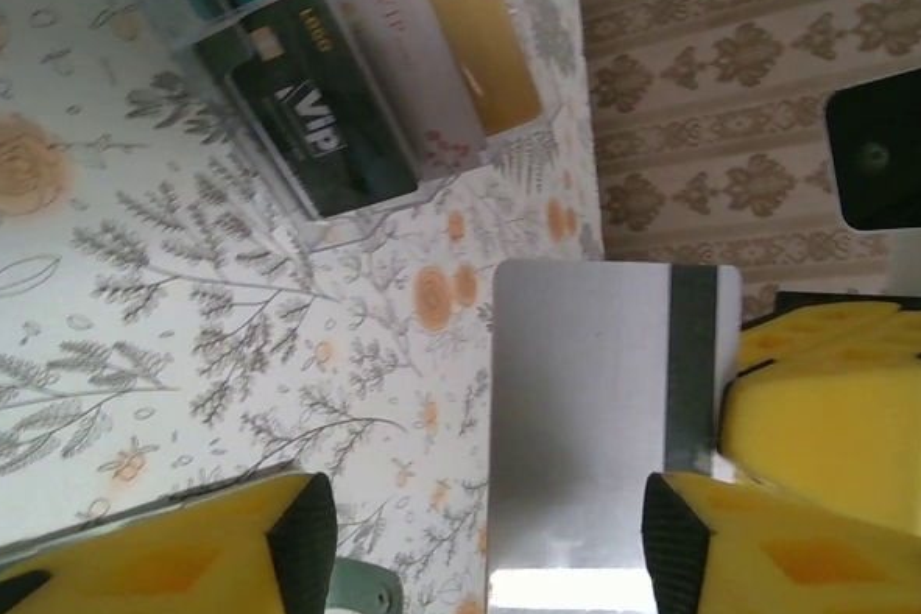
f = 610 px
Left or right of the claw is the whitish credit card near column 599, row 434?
Right
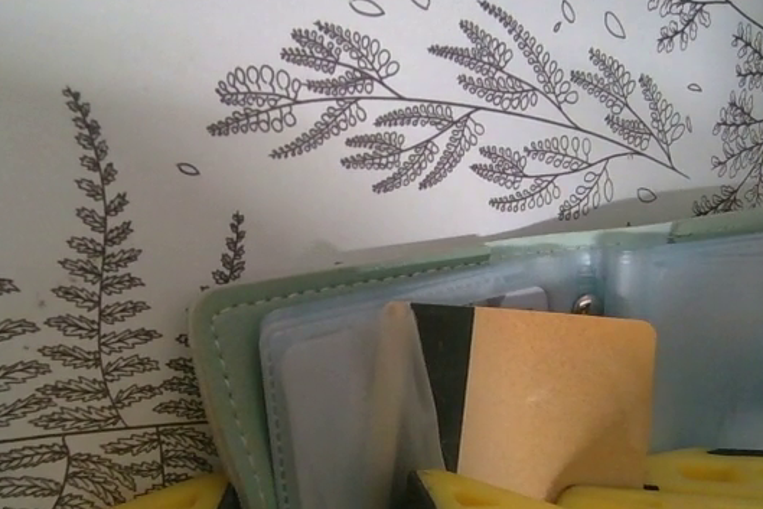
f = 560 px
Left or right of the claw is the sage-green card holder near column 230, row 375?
Left
